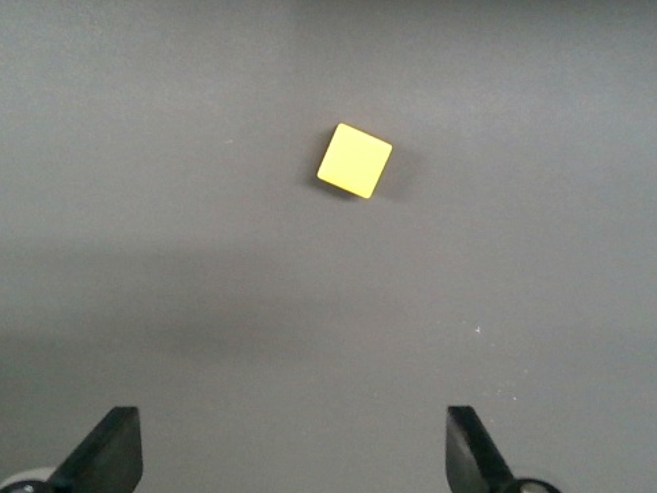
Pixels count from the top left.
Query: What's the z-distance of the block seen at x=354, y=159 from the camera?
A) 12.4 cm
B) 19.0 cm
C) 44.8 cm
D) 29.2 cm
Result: C
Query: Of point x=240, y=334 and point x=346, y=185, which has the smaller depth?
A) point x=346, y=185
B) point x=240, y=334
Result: A
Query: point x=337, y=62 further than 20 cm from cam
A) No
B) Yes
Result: B
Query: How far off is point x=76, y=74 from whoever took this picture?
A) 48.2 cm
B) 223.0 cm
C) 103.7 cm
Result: A
